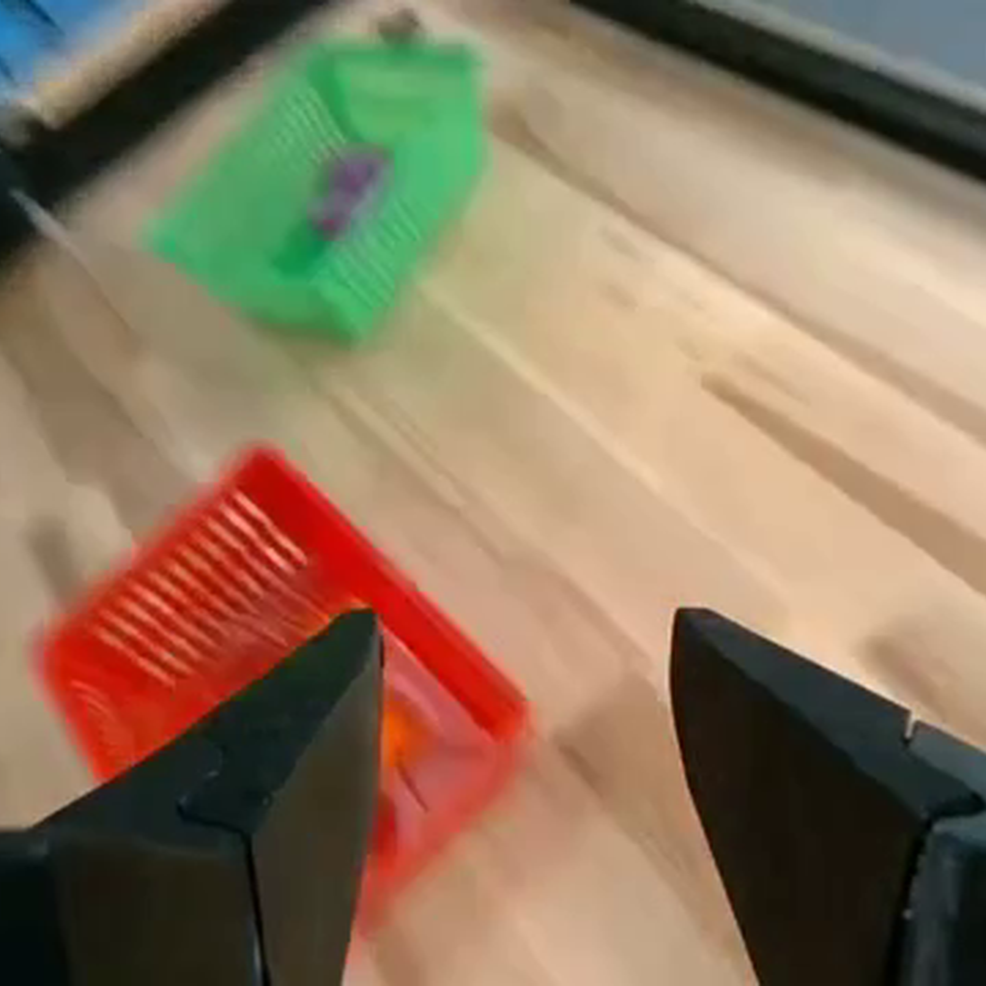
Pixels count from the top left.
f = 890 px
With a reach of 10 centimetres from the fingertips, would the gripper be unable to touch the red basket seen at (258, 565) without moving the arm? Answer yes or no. Yes
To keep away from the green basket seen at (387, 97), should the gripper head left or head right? right
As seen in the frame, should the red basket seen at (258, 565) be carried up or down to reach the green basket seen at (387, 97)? up
